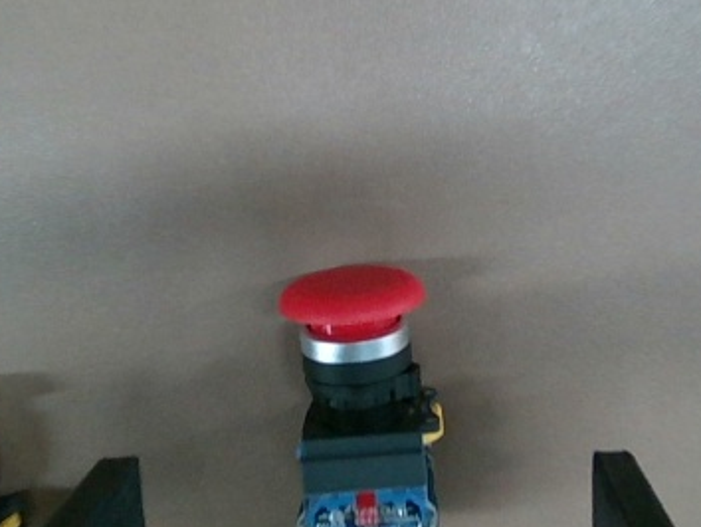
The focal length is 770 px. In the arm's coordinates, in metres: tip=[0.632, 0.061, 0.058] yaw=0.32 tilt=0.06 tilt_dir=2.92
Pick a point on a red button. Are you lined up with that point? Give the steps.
Red button: pixel (349, 304)
Where the gripper would land: (382, 407)
Error right in the image ≈ -0.008 m
Error up in the image ≈ 0.028 m
Image right, in the arm's axes = (cos(yaw), sin(yaw)) = (cos(0.32), sin(0.32)) = (0.949, 0.315)
Image up, in the arm's axes = (-sin(yaw), cos(yaw)) = (-0.315, 0.949)
Move = error right · image right + error up · image up = -0.008 · (0.949, 0.315) + 0.028 · (-0.315, 0.949) = (-0.016, 0.024) m
New position = tip + move = (0.632, 0.061) + (-0.016, 0.024) = (0.616, 0.085) m
Length of the move = √((-0.016)² + 0.024²) = 0.029 m
Lined up (within 0.02 m)? 0.029 ≥ 0.02, so no
